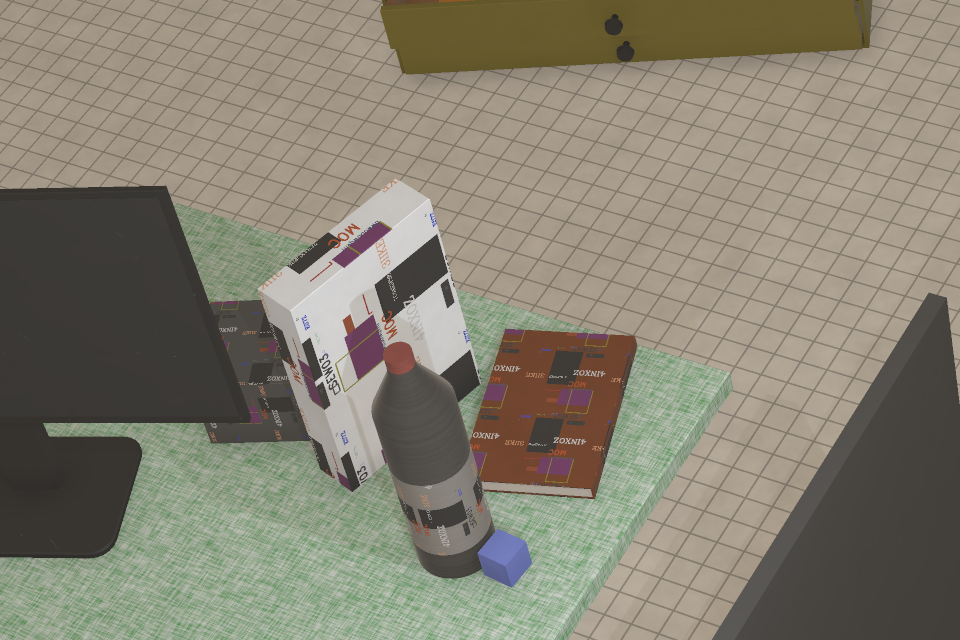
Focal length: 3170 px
What's the range from the camera to the cube at <504, 558>?
Answer: Around 332 cm.
How far into the scene is the book at <551, 412>, counting from the camera?
Answer: Roughly 347 cm.
I want to know how far the bottle at <431, 465> is from the camera.
Answer: About 323 cm.
What's the camera's distance to the box at <359, 315>?
Answer: Depth: 334 cm.
